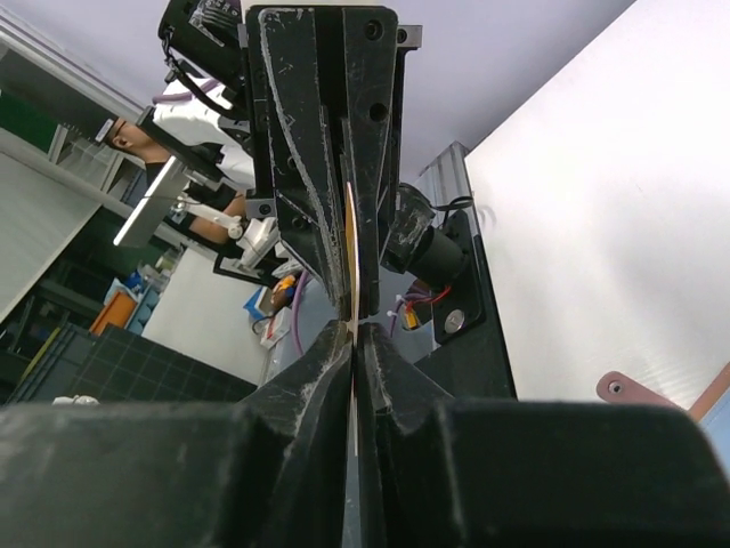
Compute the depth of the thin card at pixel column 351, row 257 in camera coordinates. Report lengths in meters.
0.158 meters
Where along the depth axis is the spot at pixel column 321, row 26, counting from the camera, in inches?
7.1 inches
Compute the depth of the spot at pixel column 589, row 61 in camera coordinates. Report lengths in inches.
22.0 inches
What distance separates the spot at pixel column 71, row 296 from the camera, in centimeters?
255.3 centimeters
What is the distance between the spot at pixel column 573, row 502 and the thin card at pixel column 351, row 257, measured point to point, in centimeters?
13.2 centimeters
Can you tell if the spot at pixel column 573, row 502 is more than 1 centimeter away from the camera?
Yep
